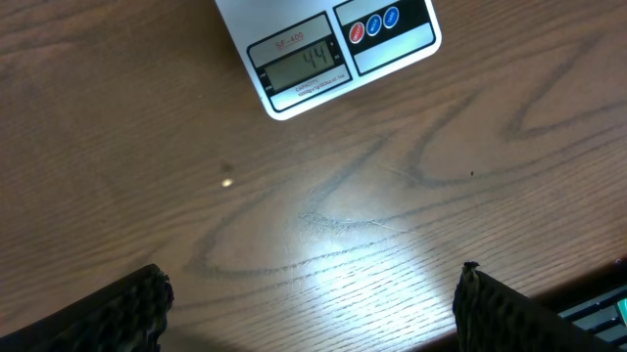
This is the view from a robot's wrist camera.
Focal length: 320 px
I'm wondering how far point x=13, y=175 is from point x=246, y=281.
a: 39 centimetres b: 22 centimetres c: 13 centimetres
b
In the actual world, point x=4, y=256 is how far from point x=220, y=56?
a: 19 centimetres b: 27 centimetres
b
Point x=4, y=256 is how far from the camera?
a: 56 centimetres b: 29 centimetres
b
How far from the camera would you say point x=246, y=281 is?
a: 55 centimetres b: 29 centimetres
b
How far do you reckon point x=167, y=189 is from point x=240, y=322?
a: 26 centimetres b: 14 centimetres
b
